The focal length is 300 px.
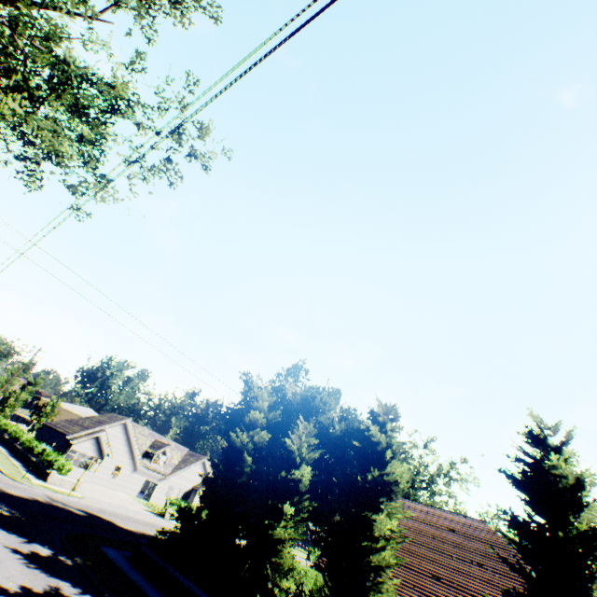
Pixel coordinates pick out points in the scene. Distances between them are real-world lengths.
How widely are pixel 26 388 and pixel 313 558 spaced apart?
6147 centimetres

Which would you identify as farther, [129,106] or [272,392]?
[272,392]

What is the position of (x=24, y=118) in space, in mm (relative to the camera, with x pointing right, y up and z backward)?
(-11680, 7700, -12734)

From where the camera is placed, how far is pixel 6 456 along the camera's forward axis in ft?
94.8

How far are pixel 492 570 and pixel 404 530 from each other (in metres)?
5.01

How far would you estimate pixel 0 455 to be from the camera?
28234 mm

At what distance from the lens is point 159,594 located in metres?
13.2

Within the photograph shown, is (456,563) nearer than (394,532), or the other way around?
(394,532)

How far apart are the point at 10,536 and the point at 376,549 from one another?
1554 centimetres

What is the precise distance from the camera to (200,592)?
12.9 m

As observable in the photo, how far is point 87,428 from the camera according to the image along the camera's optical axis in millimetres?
36562

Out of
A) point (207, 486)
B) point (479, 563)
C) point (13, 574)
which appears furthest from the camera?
point (207, 486)

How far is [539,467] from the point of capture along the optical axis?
10438mm

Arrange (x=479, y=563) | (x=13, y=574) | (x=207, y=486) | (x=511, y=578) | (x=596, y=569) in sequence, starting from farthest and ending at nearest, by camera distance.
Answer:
(x=207, y=486) → (x=479, y=563) → (x=511, y=578) → (x=13, y=574) → (x=596, y=569)

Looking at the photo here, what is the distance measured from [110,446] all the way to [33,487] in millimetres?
15102

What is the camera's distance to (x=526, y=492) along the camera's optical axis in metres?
10.4

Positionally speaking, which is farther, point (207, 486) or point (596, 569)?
point (207, 486)

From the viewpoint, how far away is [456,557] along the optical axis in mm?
14133

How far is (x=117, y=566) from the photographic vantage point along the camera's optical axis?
14.2m

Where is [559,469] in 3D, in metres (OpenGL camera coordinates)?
(8.71, -5.72, -9.97)

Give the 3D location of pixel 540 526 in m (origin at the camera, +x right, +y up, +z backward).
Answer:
(7.55, -7.12, -9.31)

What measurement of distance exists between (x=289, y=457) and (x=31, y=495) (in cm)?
1848

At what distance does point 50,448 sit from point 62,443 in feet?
44.1
